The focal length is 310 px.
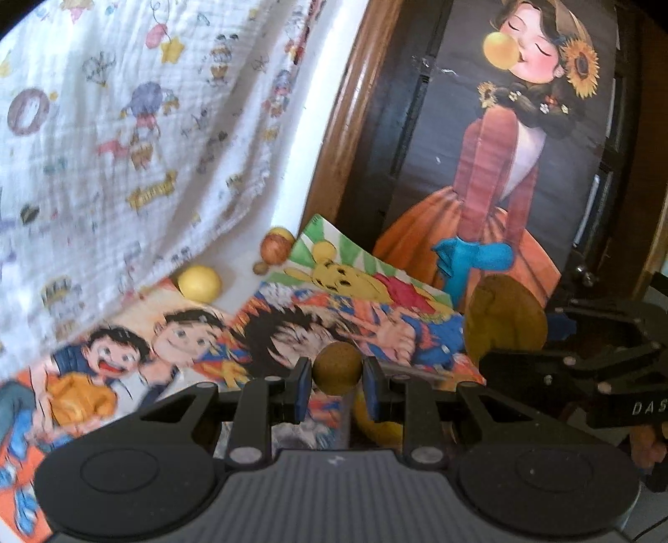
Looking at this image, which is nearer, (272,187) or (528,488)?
(528,488)

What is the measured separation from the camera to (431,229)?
85.2 centimetres

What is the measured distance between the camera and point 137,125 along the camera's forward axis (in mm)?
208

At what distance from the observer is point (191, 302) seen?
1.321ft

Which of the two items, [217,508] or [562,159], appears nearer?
[217,508]

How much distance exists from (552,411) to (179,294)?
43.4 cm

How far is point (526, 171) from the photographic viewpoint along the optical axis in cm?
72.6

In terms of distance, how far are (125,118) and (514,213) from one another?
919mm

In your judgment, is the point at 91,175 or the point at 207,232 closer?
the point at 91,175

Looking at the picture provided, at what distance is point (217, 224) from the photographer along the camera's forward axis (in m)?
0.429

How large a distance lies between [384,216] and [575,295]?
2.315 ft

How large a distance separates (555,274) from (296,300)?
2.702 feet

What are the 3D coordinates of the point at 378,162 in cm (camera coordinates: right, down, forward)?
(11.8, -35.8, 82.0)

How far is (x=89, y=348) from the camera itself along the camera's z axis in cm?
24.7

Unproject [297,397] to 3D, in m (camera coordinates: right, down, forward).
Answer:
(-0.014, 0.039, 0.108)

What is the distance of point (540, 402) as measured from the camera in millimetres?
113

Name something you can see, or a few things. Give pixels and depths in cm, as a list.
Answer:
- yellow fruit (199, 283): 38.9 cm
- small brown fruit (337, 367): 15.2 cm
- apple (274, 247): 58.8 cm
- cartoon mat (175, 354): 30.6 cm
- hanging cloth (125, 125): 19.4 cm

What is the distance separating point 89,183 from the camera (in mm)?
185
